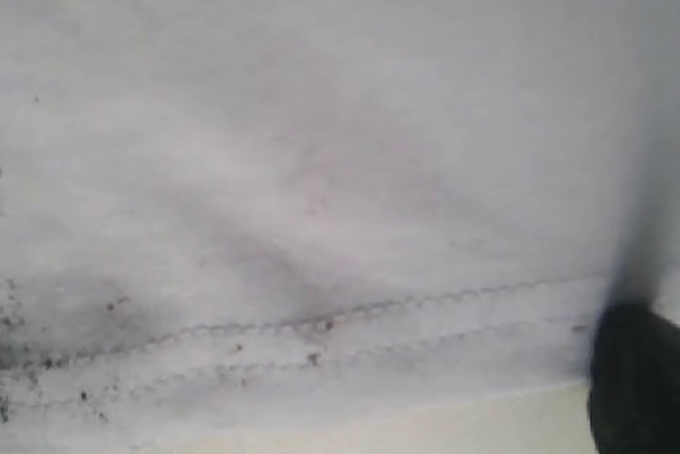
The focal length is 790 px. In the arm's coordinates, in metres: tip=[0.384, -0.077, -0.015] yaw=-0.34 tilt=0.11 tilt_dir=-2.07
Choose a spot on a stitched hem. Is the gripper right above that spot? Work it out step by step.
Stitched hem: at (299, 326)
Where the gripper would land: (290, 365)
Offset right in the picture ≈ 0.001 m
Offset up in the picture ≈ 0.005 m
Picture right, in the arm's axes = (cos(yaw), sin(yaw)) = (cos(-0.34), sin(-0.34)) = (0.943, -0.333)
Picture up, in the arm's axes = (-sin(yaw), cos(yaw)) = (0.333, 0.943)
Move = offset right · picture right + offset up · picture up = 0.001 · (0.943, -0.333) + 0.005 · (0.333, 0.943) = (0.003, 0.004) m
New position = tip + move = (0.384, -0.077) + (0.003, 0.004) = (0.387, -0.073) m
Length of the move = √(0.003² + 0.004²) = 0.005 m
Lined up (within 0.02 m)? 0.005 < 0.02, so yes
